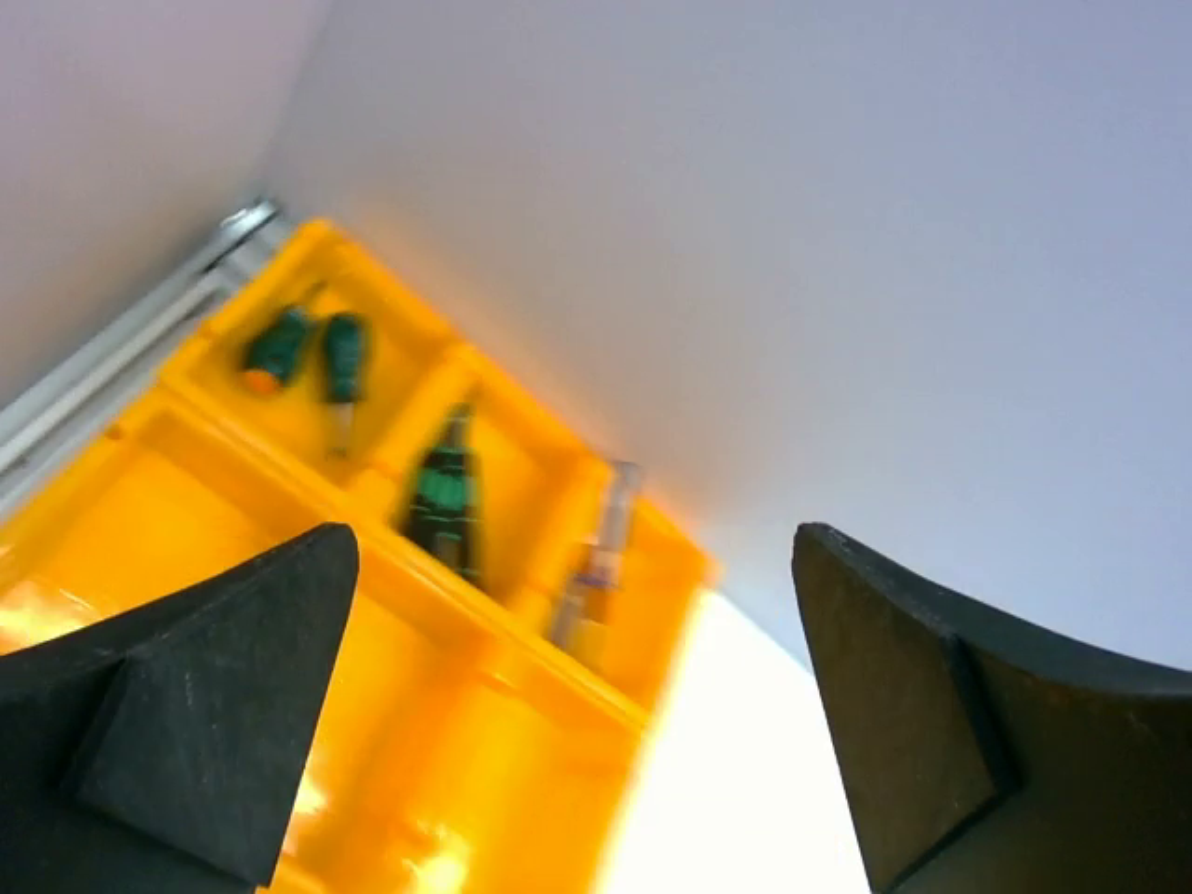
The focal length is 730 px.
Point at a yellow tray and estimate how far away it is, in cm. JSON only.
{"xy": [112, 541], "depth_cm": 37.9}
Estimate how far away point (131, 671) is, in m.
0.08
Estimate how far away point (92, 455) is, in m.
0.34
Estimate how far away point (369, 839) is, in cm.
40.4
